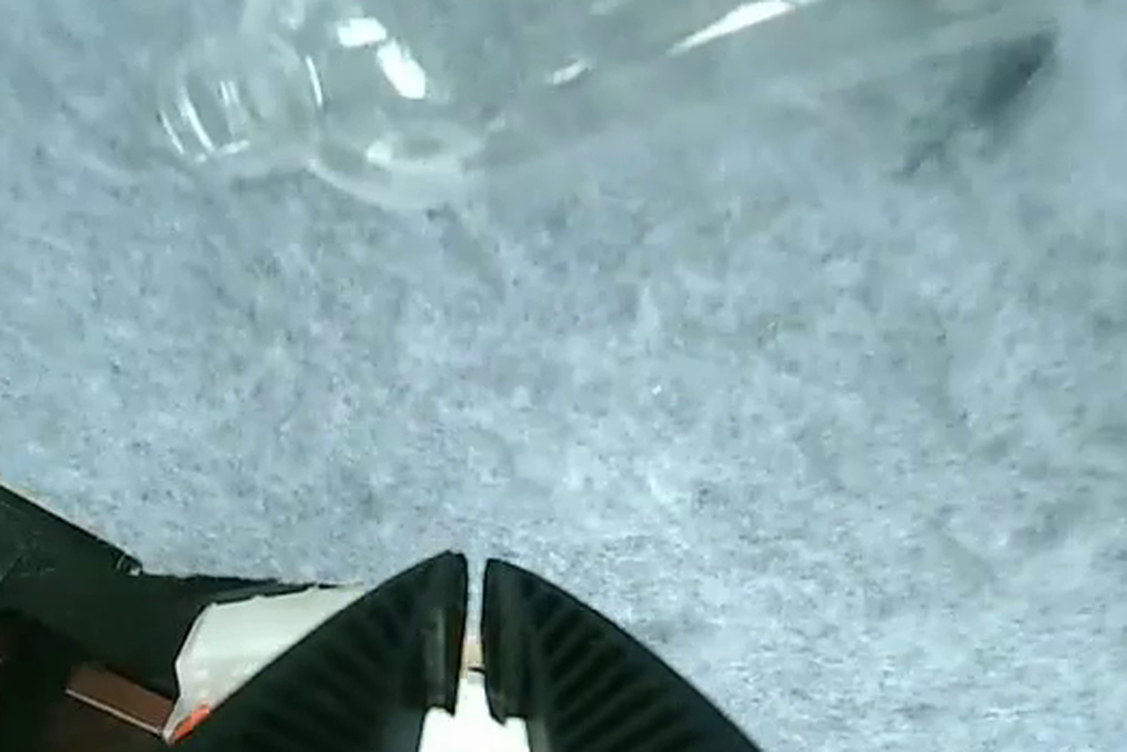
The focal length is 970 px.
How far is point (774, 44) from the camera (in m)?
0.138
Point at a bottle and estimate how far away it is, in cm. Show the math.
Location: (429, 42)
Edge pixels: (190, 46), (968, 46)
Apparent span = 968 - 190 = 778 px
Physical span ≈ 11.3 cm
Distance from the camera = focal length * physical span / apparent span = 970 * 11.3 / 778 = 14.1 cm
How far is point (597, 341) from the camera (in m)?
0.172
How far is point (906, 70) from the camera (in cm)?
13.8
